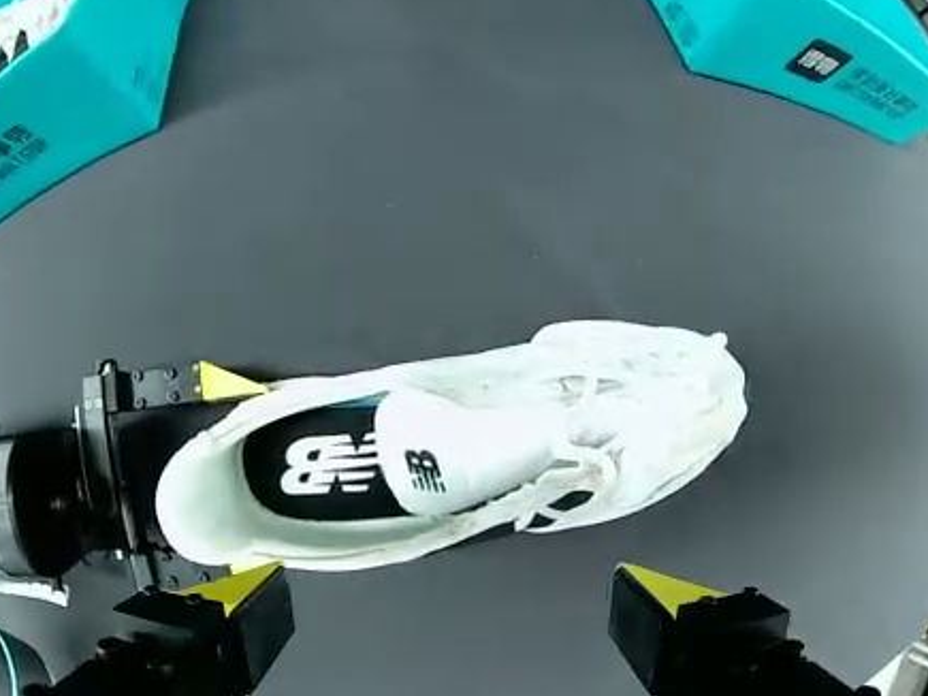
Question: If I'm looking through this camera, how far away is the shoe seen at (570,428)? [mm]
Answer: Maybe 175 mm.

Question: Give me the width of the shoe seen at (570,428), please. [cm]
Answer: 7.1 cm wide.

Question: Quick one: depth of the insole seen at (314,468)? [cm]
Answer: Depth: 21.2 cm.

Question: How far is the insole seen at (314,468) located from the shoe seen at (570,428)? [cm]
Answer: Looks like 12.3 cm.

